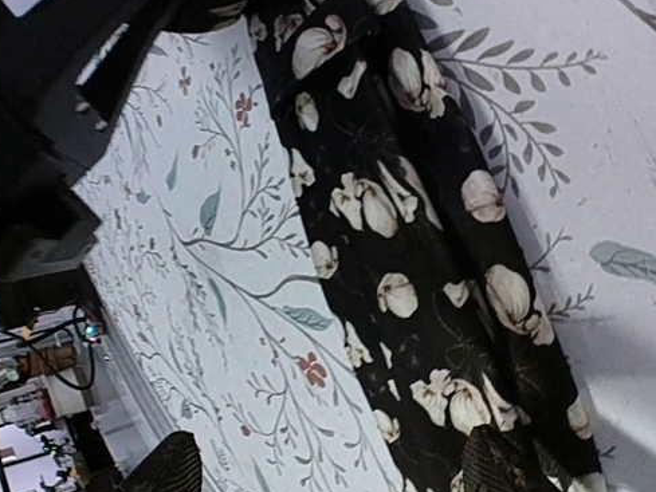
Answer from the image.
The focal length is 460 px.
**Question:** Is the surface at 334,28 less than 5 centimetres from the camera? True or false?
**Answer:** False.

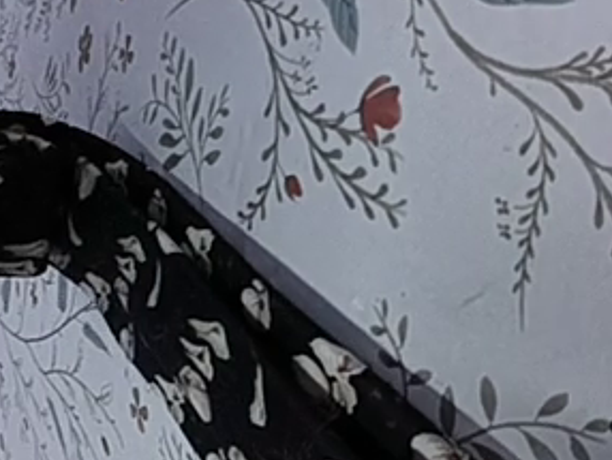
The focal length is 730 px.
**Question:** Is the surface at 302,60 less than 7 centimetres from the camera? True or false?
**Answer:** False.

